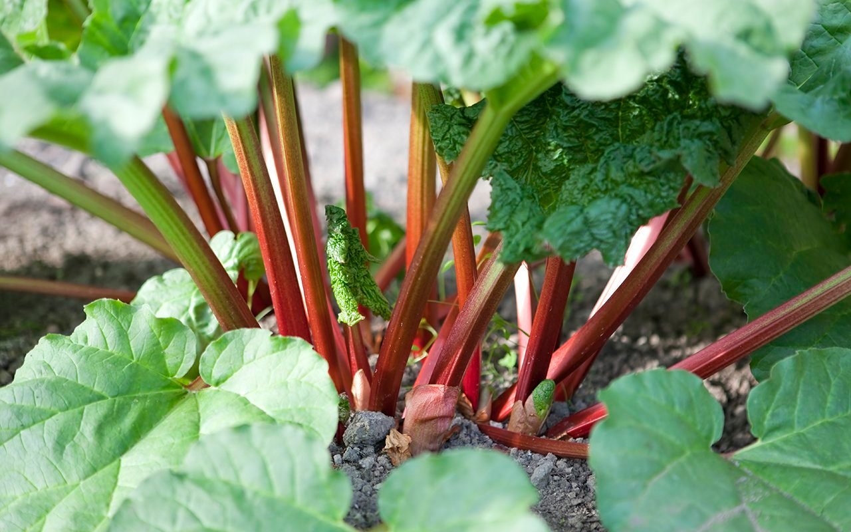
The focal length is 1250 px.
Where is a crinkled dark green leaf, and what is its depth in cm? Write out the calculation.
Location: (595, 163)
Edge pixels: (492, 189), (750, 118)
Size in the image = sqrt((750 - 492)**2 + (189 - 118)**2) = 268 px
Physical size ~ 19.9 cm
Depth = focal length * physical size / size in the image = 1250 * 19.9 / 268 = 92.8 cm
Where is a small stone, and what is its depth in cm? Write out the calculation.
Location: (367, 429)
Edge pixels: (343, 437), (395, 419)
Size in the image = sqrt((395 - 343)**2 + (437 - 419)**2) = 55 px
Physical size ~ 4.4 cm
Depth = focal length * physical size / size in the image = 1250 * 4.4 / 55 = 100.0 cm
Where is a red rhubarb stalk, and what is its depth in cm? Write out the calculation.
Location: (306, 227)
Edge pixels: (272, 56), (339, 388)
Size in the image = sqrt((339 - 272)**2 + (388 - 56)**2) = 339 px
Physical size ~ 27.6 cm
Depth = focal length * physical size / size in the image = 1250 * 27.6 / 339 = 101.8 cm
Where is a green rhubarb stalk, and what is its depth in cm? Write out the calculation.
Location: (447, 227)
Edge pixels: (370, 405), (536, 63)
Size in the image = sqrt((536 - 370)**2 + (405 - 63)**2) = 380 px
Physical size ~ 27.8 cm
Depth = focal length * physical size / size in the image = 1250 * 27.8 / 380 = 91.4 cm
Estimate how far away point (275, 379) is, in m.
0.908
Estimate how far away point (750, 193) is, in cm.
113.3
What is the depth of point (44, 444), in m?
0.908
